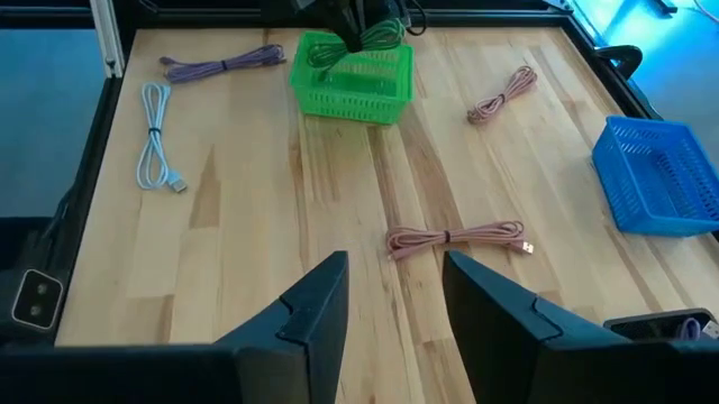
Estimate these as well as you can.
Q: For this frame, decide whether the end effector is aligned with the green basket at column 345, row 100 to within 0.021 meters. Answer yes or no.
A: no
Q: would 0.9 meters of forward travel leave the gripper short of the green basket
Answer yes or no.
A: no
